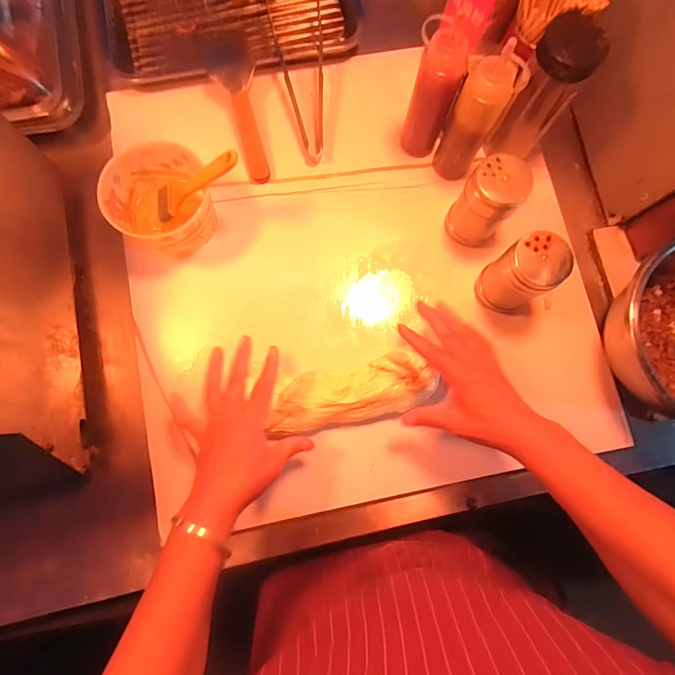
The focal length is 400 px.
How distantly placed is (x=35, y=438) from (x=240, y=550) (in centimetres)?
23.5

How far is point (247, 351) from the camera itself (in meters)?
0.416

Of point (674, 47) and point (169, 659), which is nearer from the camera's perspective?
point (169, 659)

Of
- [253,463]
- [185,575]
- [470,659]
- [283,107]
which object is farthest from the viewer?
[283,107]

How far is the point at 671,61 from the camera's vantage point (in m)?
0.412

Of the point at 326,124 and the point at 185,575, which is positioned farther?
the point at 326,124

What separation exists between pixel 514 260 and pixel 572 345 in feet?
0.539

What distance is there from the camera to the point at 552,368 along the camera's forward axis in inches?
19.45

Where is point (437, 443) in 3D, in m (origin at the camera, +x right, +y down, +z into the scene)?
(0.120, 0.128, 0.475)

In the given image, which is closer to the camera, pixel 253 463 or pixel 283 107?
pixel 253 463

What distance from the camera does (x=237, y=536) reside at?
17.32 inches

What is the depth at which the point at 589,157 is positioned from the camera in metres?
0.537

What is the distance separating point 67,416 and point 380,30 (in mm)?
707

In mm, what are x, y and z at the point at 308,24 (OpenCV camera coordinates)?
(-42, -448, 565)

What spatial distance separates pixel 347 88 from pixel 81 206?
39.5 centimetres

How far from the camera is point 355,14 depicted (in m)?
0.540

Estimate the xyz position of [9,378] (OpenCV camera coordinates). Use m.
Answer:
(-0.293, 0.036, 0.352)

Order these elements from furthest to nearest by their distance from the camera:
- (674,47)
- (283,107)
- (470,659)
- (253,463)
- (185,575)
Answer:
(283,107) > (674,47) > (253,463) > (185,575) > (470,659)

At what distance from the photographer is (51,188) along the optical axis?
46.9 cm

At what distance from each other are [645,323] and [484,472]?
0.899 feet

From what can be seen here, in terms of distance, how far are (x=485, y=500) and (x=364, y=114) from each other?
525mm

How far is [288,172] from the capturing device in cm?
52.4

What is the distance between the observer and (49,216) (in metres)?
0.453
